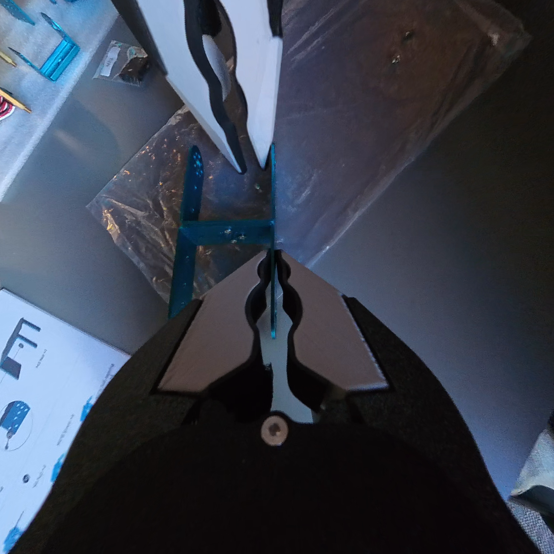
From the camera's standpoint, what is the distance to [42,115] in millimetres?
232

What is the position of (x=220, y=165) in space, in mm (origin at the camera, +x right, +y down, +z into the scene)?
(-43, -87, 187)

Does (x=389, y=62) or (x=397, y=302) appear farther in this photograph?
(x=389, y=62)

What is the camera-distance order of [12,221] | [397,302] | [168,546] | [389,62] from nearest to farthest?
[168,546] → [397,302] → [389,62] → [12,221]

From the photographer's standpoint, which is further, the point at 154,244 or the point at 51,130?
the point at 51,130

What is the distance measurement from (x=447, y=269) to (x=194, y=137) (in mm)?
209

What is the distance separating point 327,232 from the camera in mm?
162

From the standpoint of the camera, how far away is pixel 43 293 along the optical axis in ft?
0.652

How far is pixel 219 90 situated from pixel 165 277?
127 mm

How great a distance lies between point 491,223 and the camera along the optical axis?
0.144 m

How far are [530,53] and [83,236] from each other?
1.143 ft

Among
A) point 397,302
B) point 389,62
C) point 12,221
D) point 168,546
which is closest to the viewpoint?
point 168,546

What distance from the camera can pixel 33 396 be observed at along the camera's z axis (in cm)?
18.2

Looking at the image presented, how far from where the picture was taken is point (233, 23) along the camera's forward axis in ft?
0.374

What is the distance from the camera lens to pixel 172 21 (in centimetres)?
11.8

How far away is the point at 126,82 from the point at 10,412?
290mm

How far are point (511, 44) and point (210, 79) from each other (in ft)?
0.657

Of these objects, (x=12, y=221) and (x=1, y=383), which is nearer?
(x=1, y=383)

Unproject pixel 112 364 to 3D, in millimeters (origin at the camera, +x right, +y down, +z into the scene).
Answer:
(-119, 63, 176)

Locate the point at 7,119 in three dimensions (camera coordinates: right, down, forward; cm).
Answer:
(-26.5, -15.6, 23.8)

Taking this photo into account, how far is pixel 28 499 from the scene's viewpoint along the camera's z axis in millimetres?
166

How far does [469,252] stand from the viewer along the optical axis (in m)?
0.143

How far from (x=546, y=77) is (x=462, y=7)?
79mm
